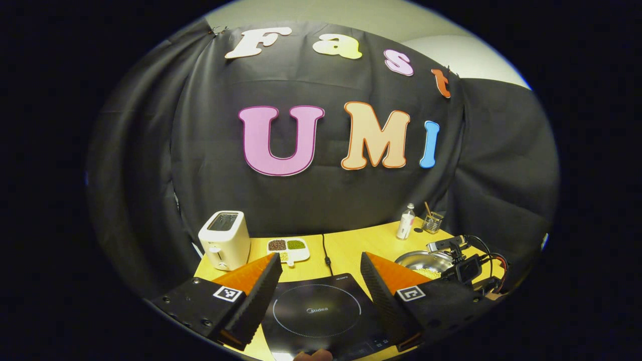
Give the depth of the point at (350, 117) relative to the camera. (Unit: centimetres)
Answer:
56.9 cm.
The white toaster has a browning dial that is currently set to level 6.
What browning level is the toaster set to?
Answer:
Level 6
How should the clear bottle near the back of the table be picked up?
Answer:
Grip it gently around its middle and keep it upright so it doesn't tip or spill.
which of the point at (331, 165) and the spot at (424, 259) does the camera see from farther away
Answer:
The point at (331, 165).
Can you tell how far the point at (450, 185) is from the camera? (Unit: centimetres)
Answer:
86.2 cm.
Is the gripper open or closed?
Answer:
It is open.
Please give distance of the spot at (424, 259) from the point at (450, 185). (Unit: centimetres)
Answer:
79.5 cm.
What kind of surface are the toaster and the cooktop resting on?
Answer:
They are on a light yellowish wooden table.
